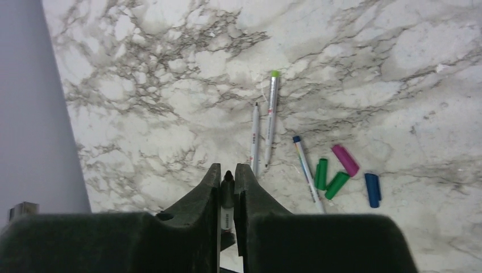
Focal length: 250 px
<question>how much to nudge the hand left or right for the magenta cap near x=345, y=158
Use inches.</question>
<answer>Estimate: 5.2 in to the right.</answer>
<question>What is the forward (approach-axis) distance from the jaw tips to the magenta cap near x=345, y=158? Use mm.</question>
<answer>Roughly 86 mm ahead of the tips.</answer>
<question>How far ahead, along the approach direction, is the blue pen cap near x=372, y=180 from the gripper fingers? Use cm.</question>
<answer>The blue pen cap near x=372, y=180: 6.2 cm.</answer>
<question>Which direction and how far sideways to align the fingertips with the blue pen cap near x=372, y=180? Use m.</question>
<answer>0.159 m to the right, more or less.</answer>
